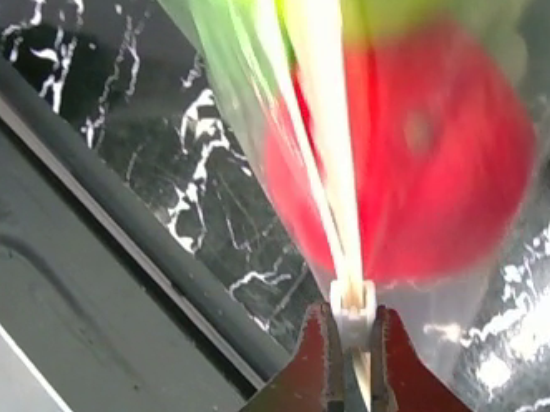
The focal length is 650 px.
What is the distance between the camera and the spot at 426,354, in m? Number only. 0.303
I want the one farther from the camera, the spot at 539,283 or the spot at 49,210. spot at 49,210
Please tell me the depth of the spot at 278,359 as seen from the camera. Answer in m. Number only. 0.358
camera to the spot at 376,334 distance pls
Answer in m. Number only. 0.121
